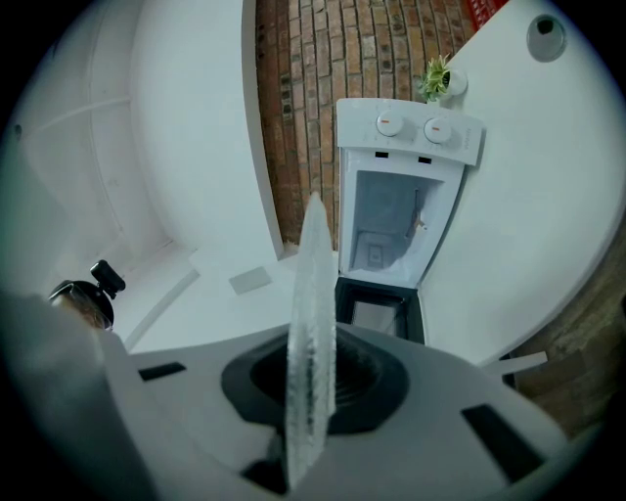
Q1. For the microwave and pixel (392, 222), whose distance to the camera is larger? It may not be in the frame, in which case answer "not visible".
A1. pixel (392, 222)

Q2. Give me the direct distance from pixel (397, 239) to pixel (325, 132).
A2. 524 millimetres

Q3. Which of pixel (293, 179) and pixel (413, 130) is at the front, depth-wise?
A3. pixel (413, 130)

